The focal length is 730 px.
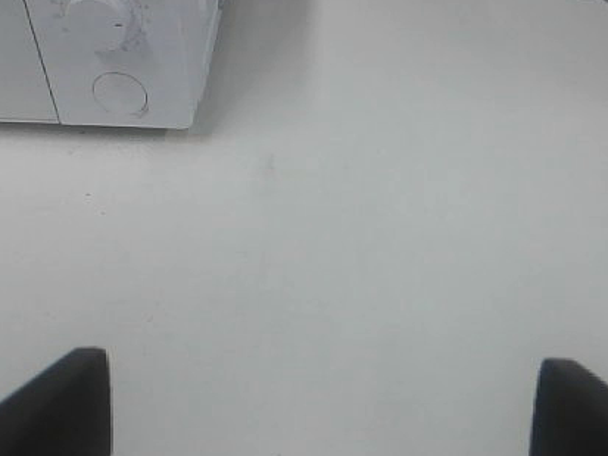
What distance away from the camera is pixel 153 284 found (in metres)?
0.449

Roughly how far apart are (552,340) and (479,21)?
1.098 ft

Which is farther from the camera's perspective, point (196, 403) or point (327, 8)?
point (327, 8)

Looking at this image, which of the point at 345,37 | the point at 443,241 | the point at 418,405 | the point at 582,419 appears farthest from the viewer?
the point at 345,37

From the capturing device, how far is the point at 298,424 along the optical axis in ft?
1.275

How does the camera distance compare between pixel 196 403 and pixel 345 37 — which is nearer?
pixel 196 403

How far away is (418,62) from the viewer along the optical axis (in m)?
0.602

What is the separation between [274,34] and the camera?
0.625 m

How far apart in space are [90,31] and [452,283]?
0.265 meters

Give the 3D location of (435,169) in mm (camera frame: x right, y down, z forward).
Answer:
(93, -41, 519)

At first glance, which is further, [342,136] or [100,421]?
[342,136]

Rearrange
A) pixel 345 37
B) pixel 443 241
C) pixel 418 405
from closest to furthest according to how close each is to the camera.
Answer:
pixel 418 405 → pixel 443 241 → pixel 345 37

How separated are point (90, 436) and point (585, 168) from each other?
48.1 centimetres

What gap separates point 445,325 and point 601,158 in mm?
199

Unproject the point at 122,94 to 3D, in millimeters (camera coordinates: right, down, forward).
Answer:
(-120, -89, 495)

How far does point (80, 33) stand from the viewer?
1.455ft

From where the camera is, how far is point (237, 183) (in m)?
0.507

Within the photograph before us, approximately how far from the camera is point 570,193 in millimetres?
504

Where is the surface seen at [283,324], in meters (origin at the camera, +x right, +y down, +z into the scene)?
(-0.012, 0.056, 0.431)

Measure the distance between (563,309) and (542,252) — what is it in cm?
4.5

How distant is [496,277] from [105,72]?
0.282m

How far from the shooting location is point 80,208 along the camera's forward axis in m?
0.491

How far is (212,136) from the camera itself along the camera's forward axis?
1.766 feet
